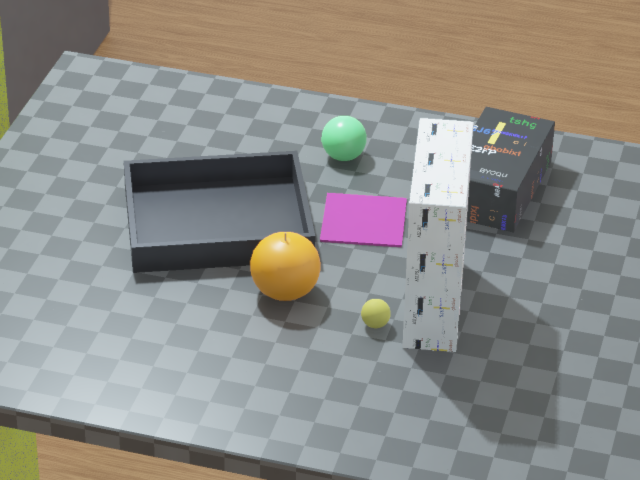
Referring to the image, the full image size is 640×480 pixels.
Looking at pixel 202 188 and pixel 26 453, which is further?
pixel 26 453

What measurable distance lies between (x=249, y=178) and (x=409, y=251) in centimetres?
39.4

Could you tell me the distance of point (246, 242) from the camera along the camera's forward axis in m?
2.489

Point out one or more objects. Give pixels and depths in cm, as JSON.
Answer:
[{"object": "tray", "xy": [212, 208], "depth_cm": 259.6}, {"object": "ball", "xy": [375, 313], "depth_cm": 239.7}]

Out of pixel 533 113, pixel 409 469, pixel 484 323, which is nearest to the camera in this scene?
pixel 409 469

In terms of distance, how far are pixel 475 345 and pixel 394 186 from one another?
12.62 inches

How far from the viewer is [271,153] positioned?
8.639 ft

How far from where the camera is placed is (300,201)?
8.442 ft

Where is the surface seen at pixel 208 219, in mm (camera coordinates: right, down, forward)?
(-135, -25, 2578)

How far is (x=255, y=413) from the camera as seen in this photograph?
229.8 cm

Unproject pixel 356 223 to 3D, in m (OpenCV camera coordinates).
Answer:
(0.044, -0.020, 2.575)

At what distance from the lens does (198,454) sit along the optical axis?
2.261 m

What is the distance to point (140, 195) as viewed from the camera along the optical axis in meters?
2.616

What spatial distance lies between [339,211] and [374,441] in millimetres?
415

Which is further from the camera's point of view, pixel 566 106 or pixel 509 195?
pixel 566 106

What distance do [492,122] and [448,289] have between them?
383mm

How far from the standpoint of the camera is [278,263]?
240.9 cm

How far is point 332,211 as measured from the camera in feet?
8.511
